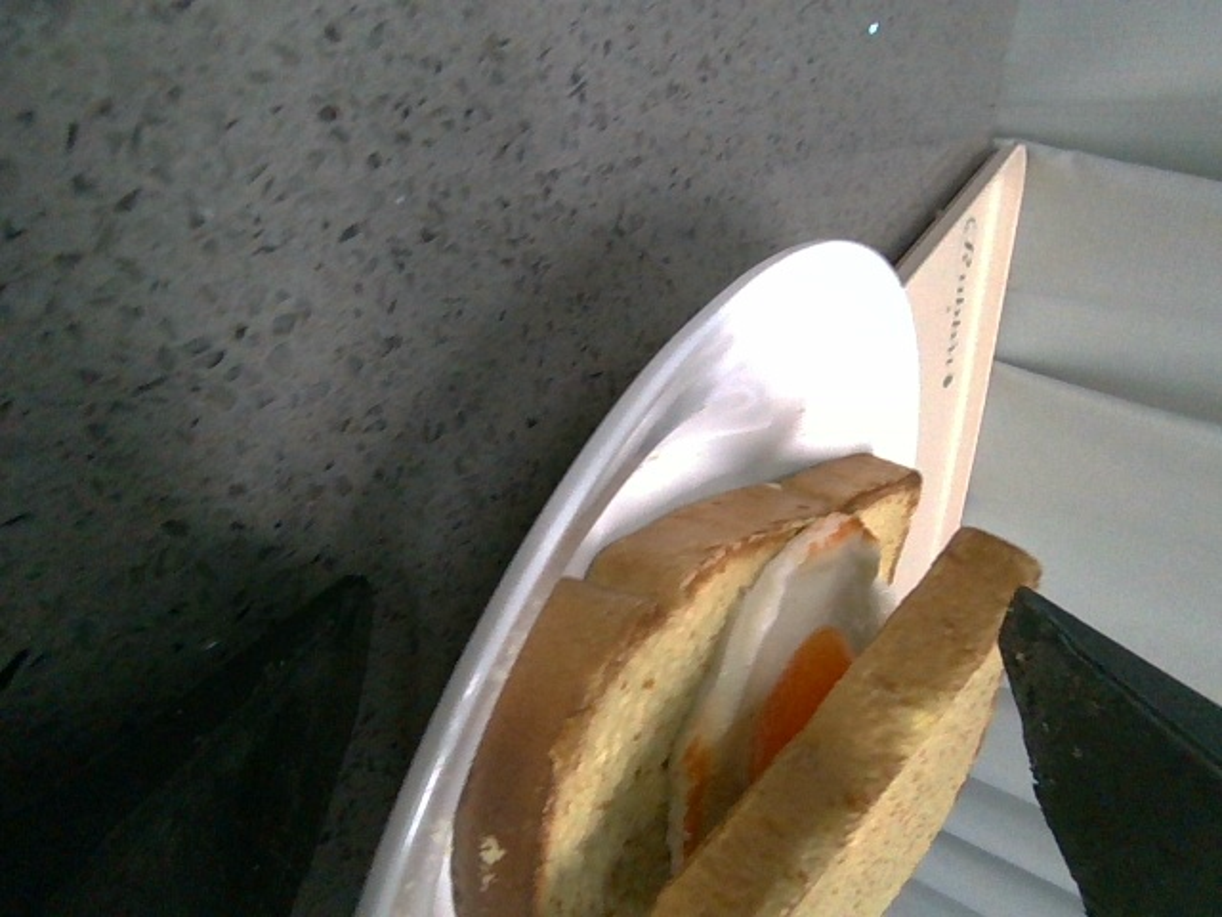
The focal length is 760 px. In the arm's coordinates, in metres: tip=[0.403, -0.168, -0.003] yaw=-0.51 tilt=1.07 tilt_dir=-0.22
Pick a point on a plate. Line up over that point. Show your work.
Plate: at (791, 373)
Going straight down, the gripper lands at: (454, 568)
Error right in the picture ≈ 0.075 m
Error up in the picture ≈ 0.025 m
Picture right, in the arm's axes = (cos(yaw), sin(yaw)) = (cos(-0.51), sin(-0.51)) = (0.873, -0.488)
Picture up, in the arm's axes = (-sin(yaw), cos(yaw)) = (0.488, 0.873)
Move = error right × picture right + error up × picture up = 0.075 × (0.873, -0.488) + 0.025 × (0.488, 0.873) = (0.078, -0.015) m
Target = tip + move = (0.403, -0.168) + (0.078, -0.015) = (0.481, -0.183) m
Length of the move = √(0.078² + (-0.015)²) = 0.079 m
Lined up to begin with (within 0.02 m)? 0.079 ≥ 0.02, so no
